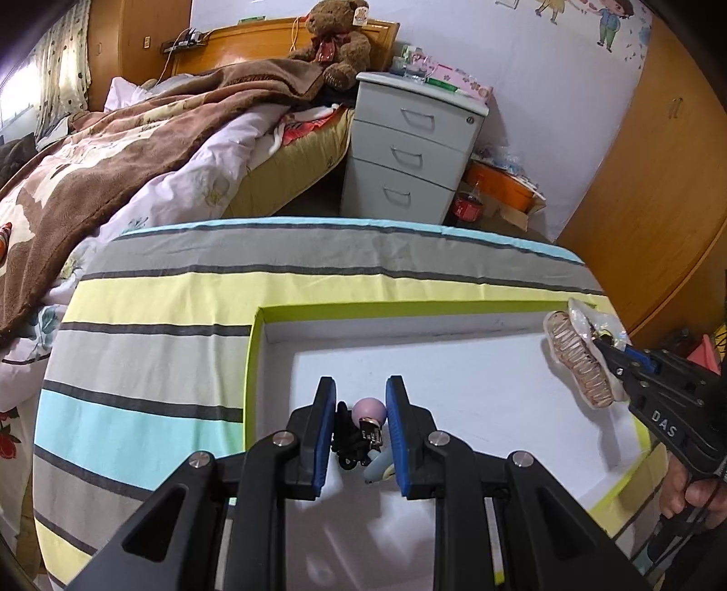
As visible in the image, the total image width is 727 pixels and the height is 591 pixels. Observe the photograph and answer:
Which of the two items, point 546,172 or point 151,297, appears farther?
point 546,172

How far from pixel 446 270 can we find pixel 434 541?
0.635ft

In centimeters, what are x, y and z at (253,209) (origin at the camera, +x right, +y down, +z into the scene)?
(-24.2, -23.7, 57.9)

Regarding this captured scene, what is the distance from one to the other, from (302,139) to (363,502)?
79.2 centimetres

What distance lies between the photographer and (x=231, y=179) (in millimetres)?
426

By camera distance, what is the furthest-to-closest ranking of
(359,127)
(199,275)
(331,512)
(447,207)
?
(447,207) > (359,127) > (199,275) > (331,512)

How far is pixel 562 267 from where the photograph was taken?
270 mm

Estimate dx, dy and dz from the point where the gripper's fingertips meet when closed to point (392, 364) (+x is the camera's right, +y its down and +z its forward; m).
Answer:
(0.019, -0.005, 0.029)

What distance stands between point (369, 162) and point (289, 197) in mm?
329

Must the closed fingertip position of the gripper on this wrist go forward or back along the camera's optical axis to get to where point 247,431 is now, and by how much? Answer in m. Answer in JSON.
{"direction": "back", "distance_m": 0.033}

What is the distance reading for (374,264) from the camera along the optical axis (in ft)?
0.683

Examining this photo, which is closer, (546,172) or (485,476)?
(485,476)

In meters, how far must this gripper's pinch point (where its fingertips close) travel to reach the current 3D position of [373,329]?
0.040

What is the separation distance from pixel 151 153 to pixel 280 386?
0.636m

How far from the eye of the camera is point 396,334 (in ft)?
0.552

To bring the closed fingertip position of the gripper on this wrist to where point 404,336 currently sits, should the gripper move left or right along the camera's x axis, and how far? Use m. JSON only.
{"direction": "right", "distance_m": 0.028}

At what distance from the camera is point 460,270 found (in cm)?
22.5

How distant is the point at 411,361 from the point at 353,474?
0.074 m

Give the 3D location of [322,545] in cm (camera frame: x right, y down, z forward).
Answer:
(-1.7, 10.8, 9.6)

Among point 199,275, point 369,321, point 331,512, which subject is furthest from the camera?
point 199,275

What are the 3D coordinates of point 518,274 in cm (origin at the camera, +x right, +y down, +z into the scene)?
(15.4, -3.7, 23.8)

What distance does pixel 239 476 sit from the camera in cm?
6.3

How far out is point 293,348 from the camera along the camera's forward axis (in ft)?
0.507

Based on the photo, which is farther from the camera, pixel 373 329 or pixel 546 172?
pixel 546 172

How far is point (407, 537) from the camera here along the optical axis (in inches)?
4.05

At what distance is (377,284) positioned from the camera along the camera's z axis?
0.198 meters

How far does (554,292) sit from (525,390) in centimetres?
13.7
